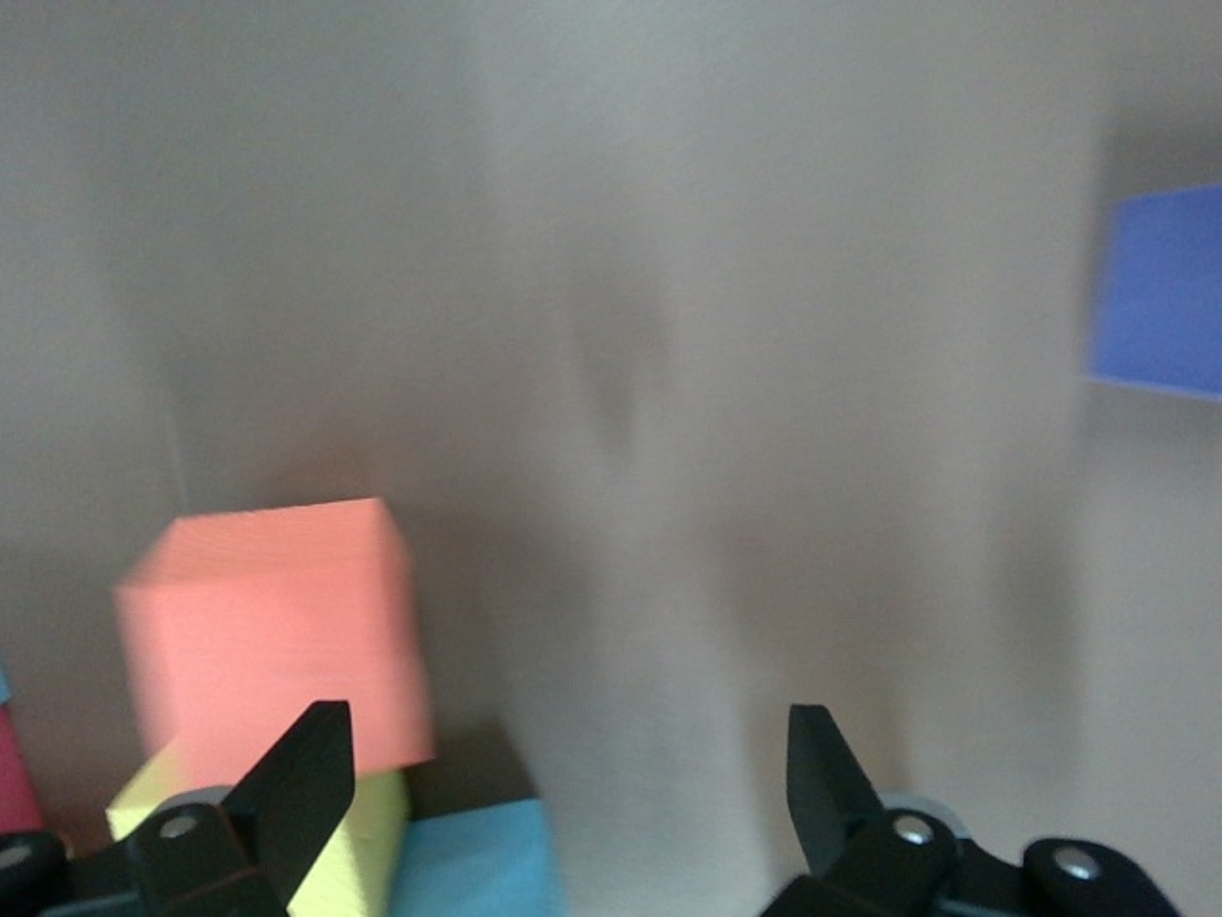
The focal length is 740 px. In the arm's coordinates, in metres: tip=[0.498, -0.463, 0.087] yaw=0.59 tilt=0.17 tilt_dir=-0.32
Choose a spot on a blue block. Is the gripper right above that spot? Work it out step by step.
Blue block: pixel (1161, 291)
Where the gripper would land: (557, 587)
Offset right in the image ≈ 0.192 m
Offset up in the image ≈ 0.096 m
Image right, in the arm's axes = (cos(yaw), sin(yaw)) = (cos(0.59), sin(0.59)) = (0.831, 0.556)
Image up, in the arm's axes = (-sin(yaw), cos(yaw)) = (-0.556, 0.831)
Move = offset right * image right + offset up * image up = 0.192 * (0.831, 0.556) + 0.096 * (-0.556, 0.831) = (0.106, 0.187) m
New position = tip + move = (0.498, -0.463) + (0.106, 0.187) = (0.604, -0.276) m
Distance to move = sqrt(0.106^2 + 0.187^2) = 0.215 m
Lined up (within 0.02 m)? 0.215 >= 0.02, so no
